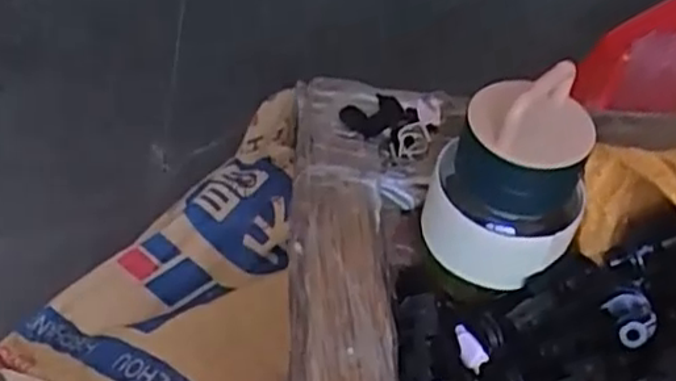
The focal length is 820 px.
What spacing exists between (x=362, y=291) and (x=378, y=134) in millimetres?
119

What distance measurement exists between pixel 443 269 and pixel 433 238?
1.9 cm

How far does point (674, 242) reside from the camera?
44.4 cm

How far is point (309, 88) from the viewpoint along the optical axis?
0.55 m

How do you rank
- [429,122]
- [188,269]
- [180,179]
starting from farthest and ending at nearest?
[180,179]
[188,269]
[429,122]

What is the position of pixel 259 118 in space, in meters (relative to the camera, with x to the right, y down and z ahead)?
(-0.137, -0.125, 1.428)

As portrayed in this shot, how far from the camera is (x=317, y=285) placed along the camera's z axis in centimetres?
42.7

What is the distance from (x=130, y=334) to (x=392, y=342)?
2.091 ft

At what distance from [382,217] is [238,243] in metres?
0.62

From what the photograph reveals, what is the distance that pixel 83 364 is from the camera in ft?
3.00

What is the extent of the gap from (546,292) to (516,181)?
62 mm

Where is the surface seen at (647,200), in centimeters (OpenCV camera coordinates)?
(17.7, 0.6, 46.9)

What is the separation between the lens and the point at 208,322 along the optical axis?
3.229ft

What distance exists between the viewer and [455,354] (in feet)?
1.38

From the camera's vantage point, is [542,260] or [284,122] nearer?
[542,260]

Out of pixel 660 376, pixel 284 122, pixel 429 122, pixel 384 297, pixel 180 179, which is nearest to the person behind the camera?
pixel 660 376

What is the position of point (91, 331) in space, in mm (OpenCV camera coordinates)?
(-303, 174, 1004)

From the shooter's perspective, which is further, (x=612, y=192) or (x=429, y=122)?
(x=429, y=122)

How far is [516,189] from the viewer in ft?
1.29

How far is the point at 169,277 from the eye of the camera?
1040 mm

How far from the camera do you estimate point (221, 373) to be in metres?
0.95

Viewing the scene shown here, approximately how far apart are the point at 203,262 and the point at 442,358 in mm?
669
